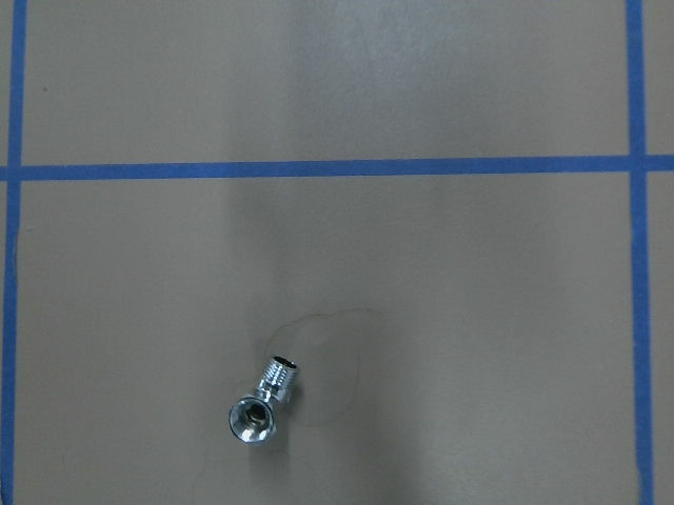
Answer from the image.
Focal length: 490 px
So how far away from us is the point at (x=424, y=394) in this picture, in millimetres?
About 305 millimetres.
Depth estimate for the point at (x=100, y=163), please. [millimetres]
Around 327 millimetres.
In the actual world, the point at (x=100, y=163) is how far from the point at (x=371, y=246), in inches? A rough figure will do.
Straight line: 7 inches.
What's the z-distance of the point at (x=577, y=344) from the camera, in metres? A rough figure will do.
Depth: 0.30 metres.
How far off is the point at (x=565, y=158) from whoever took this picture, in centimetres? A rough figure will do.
Roughly 30 centimetres.
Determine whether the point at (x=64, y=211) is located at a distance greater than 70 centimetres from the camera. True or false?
false
